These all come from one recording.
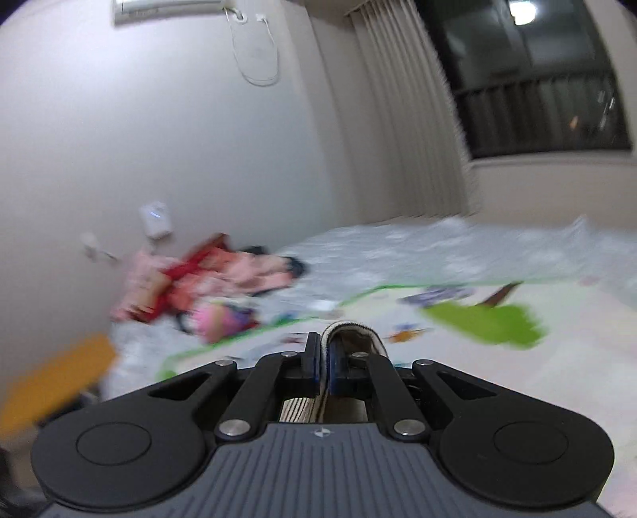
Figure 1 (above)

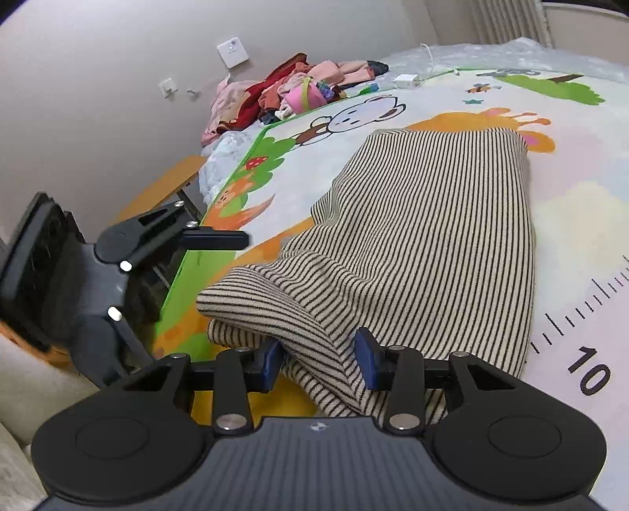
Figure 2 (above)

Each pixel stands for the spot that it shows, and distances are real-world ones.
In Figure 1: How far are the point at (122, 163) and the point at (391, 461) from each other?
1.67 m.
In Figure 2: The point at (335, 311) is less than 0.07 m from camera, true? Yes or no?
No.
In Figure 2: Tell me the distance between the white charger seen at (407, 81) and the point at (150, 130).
1.37 m.
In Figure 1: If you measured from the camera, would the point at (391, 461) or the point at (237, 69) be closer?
The point at (391, 461).
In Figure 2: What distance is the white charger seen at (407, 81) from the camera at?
0.60 m.
